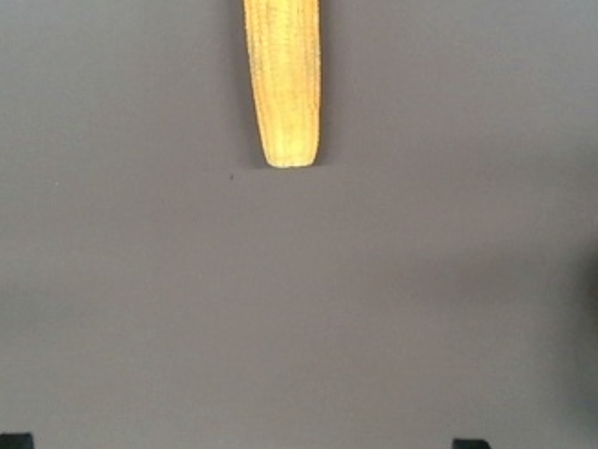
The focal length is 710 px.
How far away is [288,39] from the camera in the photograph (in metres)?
0.471

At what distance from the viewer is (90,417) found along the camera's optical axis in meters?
0.602

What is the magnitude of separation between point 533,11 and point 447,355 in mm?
280

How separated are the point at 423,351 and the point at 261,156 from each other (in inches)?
8.30

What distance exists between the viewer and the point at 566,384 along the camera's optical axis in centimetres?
59.9

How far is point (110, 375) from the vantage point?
1.938ft

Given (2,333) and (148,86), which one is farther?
(2,333)

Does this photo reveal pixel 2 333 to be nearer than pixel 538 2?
No

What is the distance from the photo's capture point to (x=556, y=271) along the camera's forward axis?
56.9 centimetres

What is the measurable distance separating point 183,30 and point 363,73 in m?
0.137

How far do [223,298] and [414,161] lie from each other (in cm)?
18.7

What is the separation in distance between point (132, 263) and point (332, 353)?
0.179 meters

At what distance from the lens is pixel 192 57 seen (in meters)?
0.517

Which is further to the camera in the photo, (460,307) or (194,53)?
(460,307)

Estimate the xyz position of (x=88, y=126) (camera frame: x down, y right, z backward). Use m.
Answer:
(-0.074, -0.159, -0.530)

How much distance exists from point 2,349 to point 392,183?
34.6 cm

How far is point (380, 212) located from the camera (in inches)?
21.77

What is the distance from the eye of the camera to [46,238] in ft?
1.821

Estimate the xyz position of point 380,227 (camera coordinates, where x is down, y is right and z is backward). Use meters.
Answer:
(0.002, 0.064, -0.557)

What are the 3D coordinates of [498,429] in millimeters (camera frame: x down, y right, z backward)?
(176, 171, -611)

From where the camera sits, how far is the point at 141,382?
1.946 feet
